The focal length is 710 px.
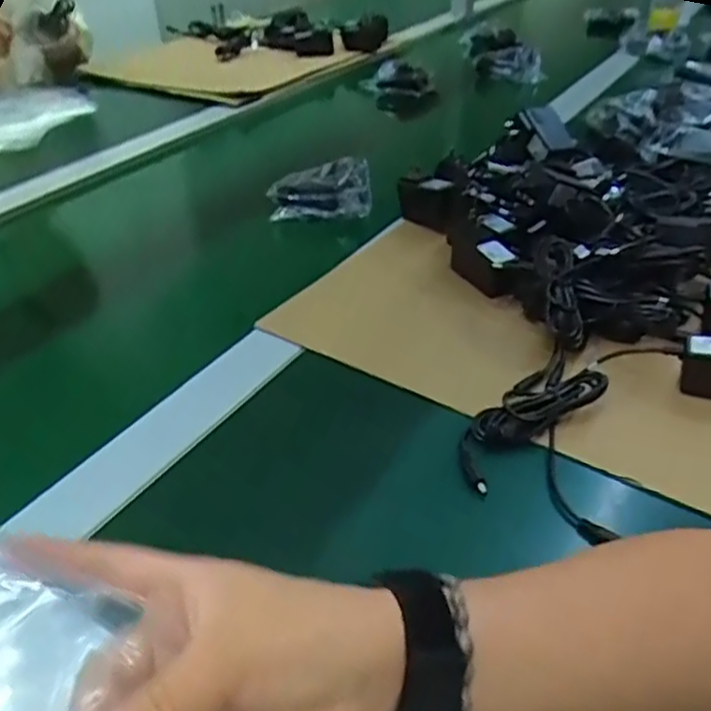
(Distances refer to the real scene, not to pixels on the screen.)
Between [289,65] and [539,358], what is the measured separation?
0.967m

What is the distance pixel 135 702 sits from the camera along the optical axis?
223 mm

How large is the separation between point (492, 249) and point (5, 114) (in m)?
0.867

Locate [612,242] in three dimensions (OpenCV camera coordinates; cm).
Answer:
(21.0, -9.2, 58.1)

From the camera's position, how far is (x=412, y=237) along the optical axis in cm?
73.5

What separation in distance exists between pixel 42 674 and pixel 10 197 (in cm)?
121.0

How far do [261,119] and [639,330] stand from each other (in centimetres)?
123.1

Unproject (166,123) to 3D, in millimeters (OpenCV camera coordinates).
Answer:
(-321, -394, 1208)

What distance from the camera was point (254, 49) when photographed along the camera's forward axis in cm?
137.8

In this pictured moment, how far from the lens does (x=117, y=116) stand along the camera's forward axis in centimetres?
124.0

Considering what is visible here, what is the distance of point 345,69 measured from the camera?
4.115 ft

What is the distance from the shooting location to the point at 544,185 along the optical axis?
0.655m

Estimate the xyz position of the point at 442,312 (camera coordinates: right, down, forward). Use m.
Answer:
(0.075, -0.036, 0.607)

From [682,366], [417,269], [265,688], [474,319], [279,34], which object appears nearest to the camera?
[265,688]

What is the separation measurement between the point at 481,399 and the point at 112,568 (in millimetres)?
359

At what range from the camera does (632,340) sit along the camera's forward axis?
56.5 centimetres

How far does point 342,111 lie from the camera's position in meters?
1.360

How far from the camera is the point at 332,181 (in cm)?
79.6

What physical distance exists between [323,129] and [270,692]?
4.440 ft

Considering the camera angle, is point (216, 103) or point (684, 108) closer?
point (684, 108)

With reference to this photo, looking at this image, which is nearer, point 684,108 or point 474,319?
point 474,319

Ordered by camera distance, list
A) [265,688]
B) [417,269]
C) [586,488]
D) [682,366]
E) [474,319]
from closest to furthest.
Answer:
[265,688]
[586,488]
[682,366]
[474,319]
[417,269]
